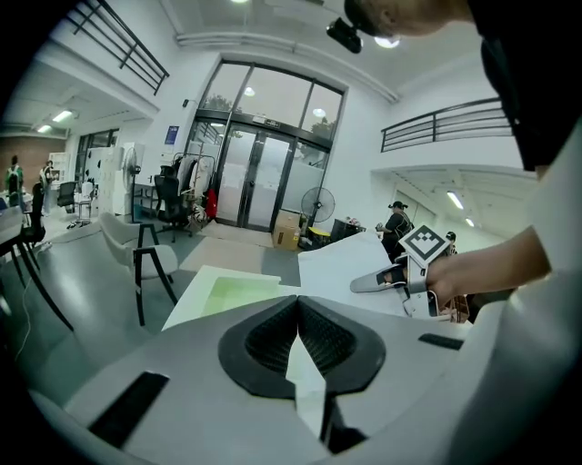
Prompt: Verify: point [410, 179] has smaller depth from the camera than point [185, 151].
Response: No.

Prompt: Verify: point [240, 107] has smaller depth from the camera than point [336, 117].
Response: Yes.

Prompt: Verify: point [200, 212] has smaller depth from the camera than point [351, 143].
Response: Yes.

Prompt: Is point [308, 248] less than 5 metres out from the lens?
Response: Yes.

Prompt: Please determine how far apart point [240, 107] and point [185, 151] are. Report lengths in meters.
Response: Approx. 1.66 metres.

